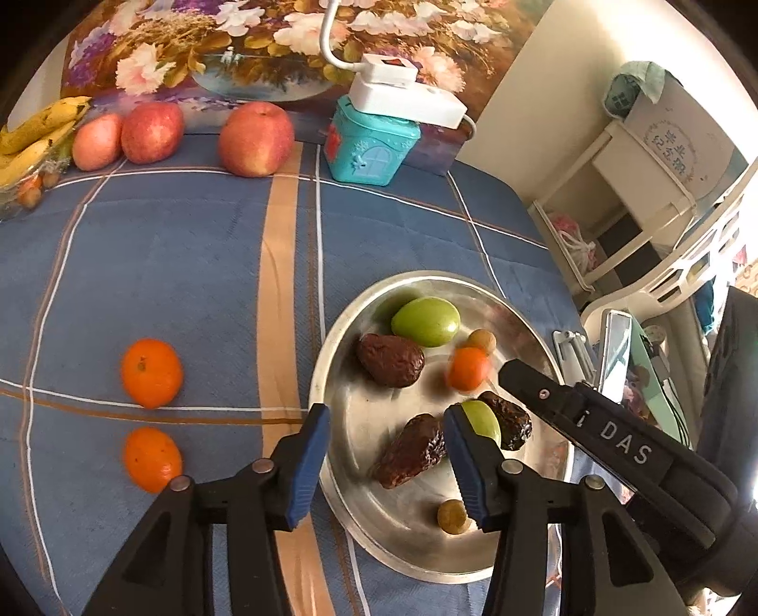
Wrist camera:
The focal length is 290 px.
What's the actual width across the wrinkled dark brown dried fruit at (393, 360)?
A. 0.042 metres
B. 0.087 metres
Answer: A. 0.042 metres
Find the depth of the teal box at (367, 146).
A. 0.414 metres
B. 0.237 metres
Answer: B. 0.237 metres
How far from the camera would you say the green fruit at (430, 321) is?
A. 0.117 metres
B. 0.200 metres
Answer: B. 0.200 metres
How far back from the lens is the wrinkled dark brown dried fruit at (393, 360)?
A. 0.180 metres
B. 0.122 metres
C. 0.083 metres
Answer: A. 0.180 metres
